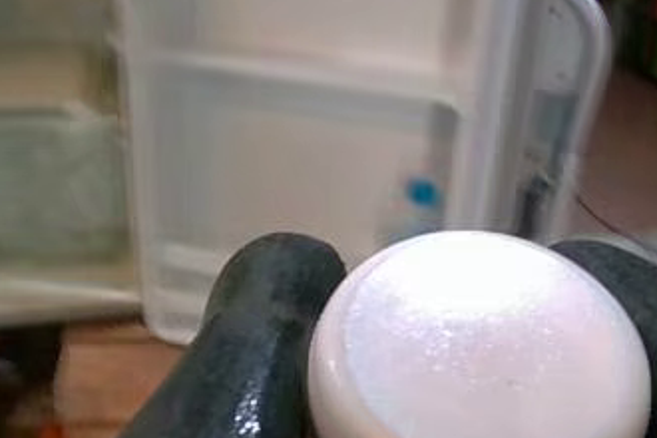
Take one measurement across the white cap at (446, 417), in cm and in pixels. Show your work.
Real size: about 2.7 cm
Edge pixels: (313, 417), (648, 417)
Size in pixels = 648 - 313 = 335 px
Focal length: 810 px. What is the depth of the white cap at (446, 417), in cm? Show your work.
Depth = focal length * real size / size in pixels = 810 * 2.7 / 335 = 6.5 cm
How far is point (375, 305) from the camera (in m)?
0.070
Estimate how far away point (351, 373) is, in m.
0.065
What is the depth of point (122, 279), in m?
1.087
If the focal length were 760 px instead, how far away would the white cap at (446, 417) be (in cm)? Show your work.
Depth = focal length * real size / size in pixels = 760 * 2.7 / 335 = 6.1 cm
